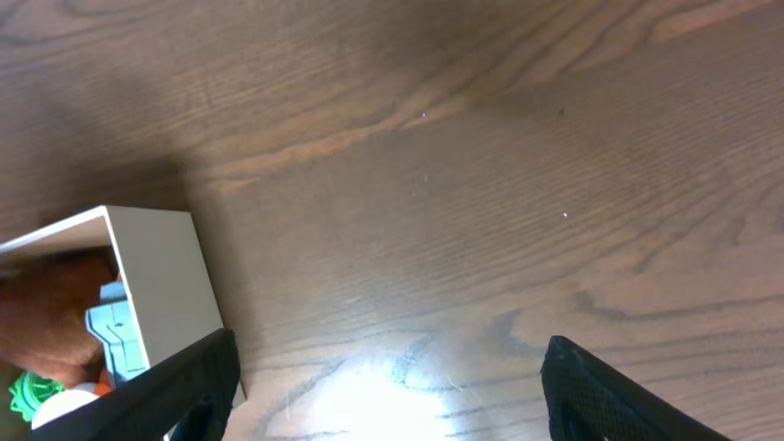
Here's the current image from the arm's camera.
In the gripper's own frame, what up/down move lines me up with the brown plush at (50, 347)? down by 14.6 cm
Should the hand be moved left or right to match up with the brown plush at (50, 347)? left
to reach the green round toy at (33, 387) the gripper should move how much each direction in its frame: left by 30.4 cm, down by 20.0 cm and forward by 17.2 cm
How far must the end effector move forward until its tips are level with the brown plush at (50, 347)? 16.2 cm
